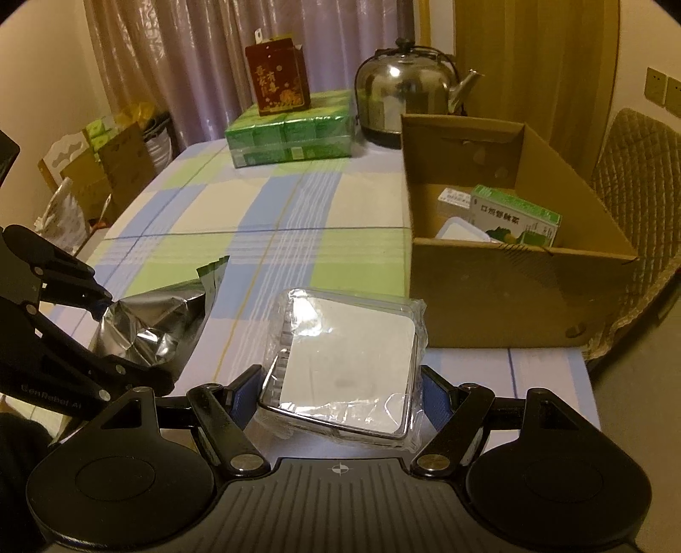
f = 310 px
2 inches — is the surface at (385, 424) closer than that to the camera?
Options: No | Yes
No
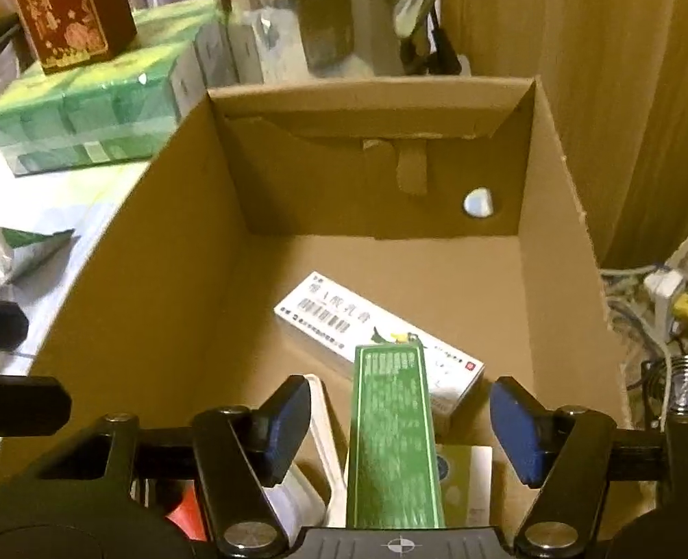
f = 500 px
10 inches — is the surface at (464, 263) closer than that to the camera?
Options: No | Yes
No
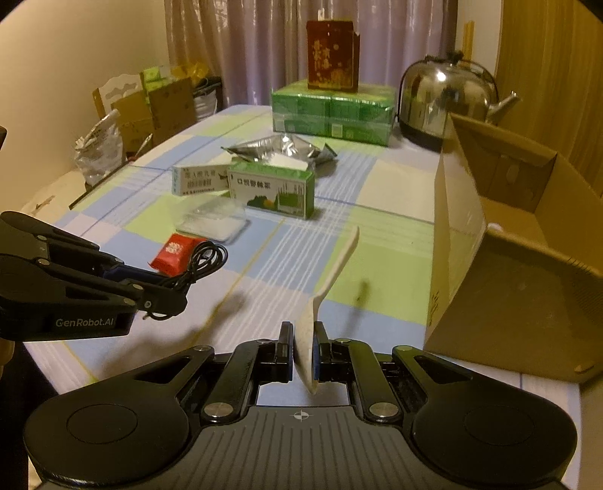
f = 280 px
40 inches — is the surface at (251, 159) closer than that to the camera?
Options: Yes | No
Yes
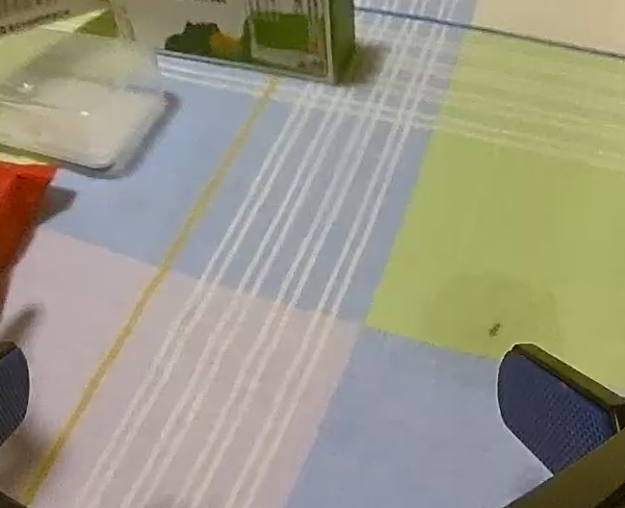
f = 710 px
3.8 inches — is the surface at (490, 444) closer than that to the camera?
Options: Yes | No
No
